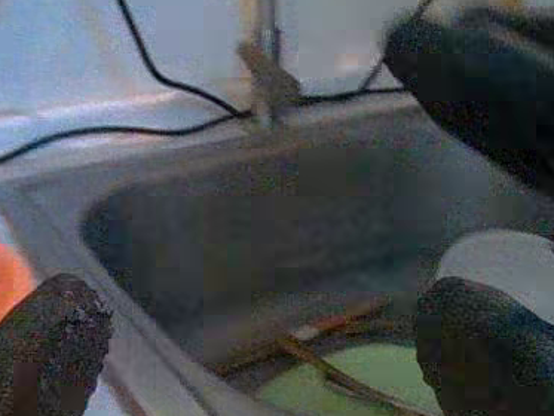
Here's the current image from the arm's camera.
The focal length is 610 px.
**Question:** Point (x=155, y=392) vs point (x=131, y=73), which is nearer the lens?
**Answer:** point (x=155, y=392)

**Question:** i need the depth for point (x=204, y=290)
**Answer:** 51.8 centimetres

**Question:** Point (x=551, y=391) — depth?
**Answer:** 7.2 centimetres

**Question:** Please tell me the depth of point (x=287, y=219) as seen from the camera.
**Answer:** 56.1 centimetres

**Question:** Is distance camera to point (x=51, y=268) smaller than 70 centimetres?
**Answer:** yep

